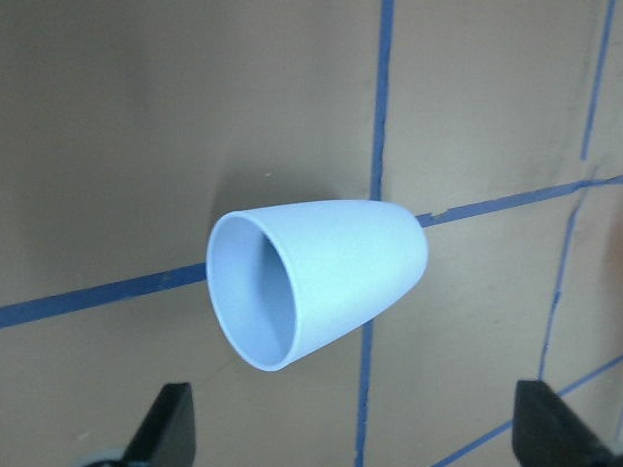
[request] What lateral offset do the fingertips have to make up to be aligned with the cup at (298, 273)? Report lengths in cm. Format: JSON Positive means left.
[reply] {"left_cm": 2.0}
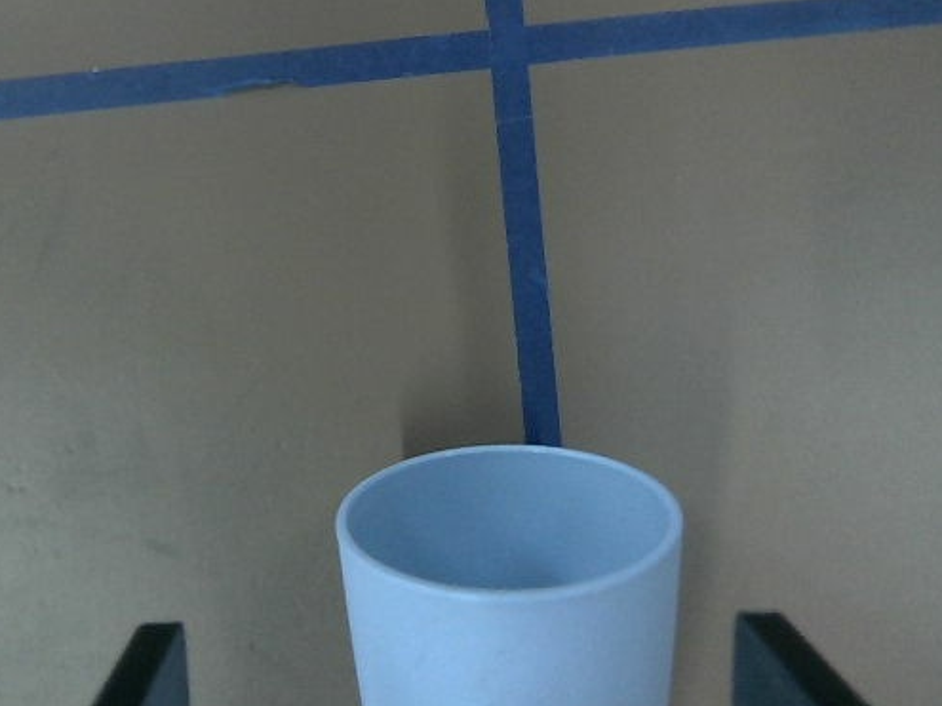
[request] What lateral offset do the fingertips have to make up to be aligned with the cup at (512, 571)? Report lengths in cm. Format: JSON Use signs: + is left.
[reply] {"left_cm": -2.0}
